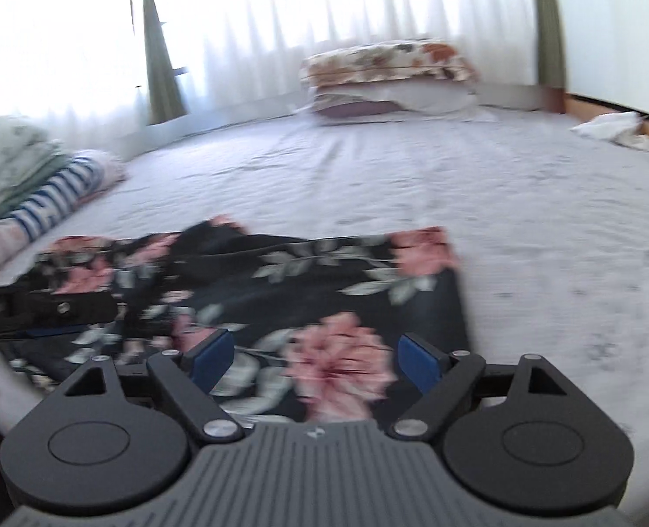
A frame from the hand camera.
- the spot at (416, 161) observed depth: 0.634 m
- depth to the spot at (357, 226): 0.406 m
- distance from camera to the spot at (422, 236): 0.316 m
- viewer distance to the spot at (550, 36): 1.092 m
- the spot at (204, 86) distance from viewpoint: 1.597 m
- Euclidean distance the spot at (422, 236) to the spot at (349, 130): 0.864 m
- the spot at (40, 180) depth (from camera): 0.680 m
